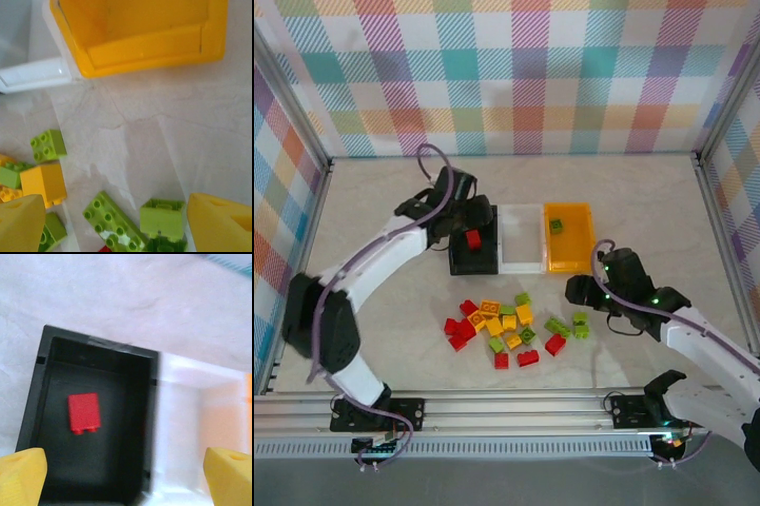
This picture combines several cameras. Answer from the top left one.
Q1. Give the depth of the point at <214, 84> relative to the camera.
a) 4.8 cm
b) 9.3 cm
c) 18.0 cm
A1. c

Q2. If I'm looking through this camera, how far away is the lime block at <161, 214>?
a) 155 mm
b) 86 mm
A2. a

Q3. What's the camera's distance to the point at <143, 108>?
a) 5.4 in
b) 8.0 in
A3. b

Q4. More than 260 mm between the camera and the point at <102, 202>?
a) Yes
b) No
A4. b

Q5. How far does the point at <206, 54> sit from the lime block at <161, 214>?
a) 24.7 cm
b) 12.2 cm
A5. b

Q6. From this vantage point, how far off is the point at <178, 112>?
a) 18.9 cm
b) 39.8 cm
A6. a

